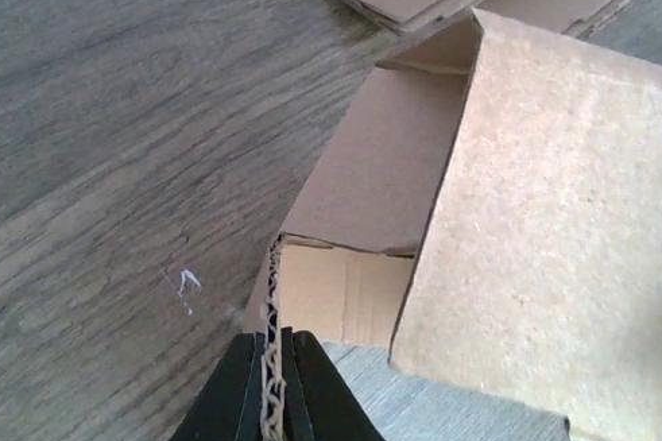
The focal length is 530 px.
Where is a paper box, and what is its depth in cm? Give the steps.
Location: (491, 223)
Endpoints: (475, 388), (584, 43)
Size in the image = sqrt((584 - 475)**2 + (388 - 43)**2) = 362 px
Physical size ~ 5.0 cm
Depth = focal length * physical size / size in the image = 530 * 5.0 / 362 = 7.3 cm
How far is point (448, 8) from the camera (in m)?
0.339
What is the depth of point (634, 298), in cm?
7.3
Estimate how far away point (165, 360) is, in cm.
26.7
